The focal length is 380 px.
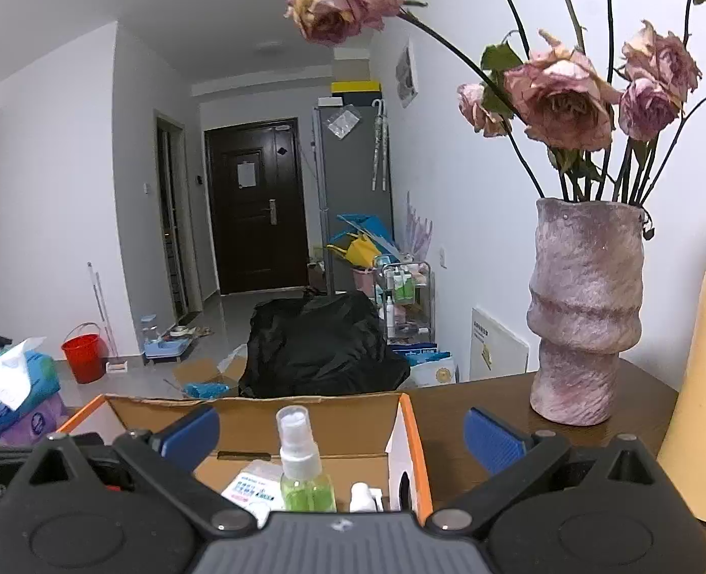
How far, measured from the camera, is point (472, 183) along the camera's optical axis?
1.292m

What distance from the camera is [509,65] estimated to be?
0.222 meters

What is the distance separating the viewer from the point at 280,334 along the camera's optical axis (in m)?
1.383

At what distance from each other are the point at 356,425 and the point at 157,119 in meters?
3.605

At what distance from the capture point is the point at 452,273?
5.292 feet

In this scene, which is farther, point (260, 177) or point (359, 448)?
point (260, 177)

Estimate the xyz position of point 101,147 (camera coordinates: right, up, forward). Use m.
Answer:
(-1.759, 1.035, 2.104)

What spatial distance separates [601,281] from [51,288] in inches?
125.09

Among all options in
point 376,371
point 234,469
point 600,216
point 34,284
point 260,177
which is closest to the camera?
point 600,216

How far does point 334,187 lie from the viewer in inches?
110.10

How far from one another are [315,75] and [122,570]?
4.707 metres

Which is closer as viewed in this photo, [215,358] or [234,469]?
[234,469]

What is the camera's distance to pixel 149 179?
9.239 ft

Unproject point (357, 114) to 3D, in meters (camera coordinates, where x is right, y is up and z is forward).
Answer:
(0.040, 1.328, 2.688)

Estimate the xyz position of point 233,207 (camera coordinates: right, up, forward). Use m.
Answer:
(-1.446, 0.985, 4.382)

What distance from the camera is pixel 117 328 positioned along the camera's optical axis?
236.2 centimetres

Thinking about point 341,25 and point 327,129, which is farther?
point 327,129

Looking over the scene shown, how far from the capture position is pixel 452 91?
4.317 feet

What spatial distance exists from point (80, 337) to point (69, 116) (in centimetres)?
170.1

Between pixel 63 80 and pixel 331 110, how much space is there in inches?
86.37

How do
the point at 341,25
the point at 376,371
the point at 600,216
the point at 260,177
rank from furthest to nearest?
the point at 260,177 > the point at 376,371 > the point at 600,216 > the point at 341,25

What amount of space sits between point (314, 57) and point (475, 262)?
137.72 inches

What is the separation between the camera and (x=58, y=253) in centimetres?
217.7
